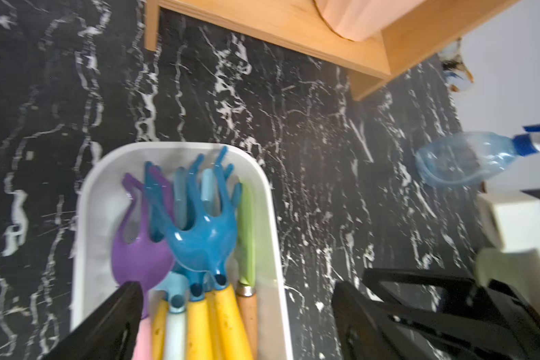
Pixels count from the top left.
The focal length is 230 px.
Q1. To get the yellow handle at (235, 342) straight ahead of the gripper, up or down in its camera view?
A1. For the jaws to point directly at the yellow handle at (235, 342), the camera frame direction is down.

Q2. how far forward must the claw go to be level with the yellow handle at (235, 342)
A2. Along where the gripper points, the separation between its tips and the yellow handle at (235, 342) is 0.044 m.

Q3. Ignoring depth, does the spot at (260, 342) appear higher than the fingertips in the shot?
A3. No.

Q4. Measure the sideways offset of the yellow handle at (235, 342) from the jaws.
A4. To line the gripper up with the yellow handle at (235, 342), it needs to move 0.003 m to the left.

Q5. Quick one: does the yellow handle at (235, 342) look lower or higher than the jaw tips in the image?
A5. In the image, the yellow handle at (235, 342) appears lower than the jaw tips.

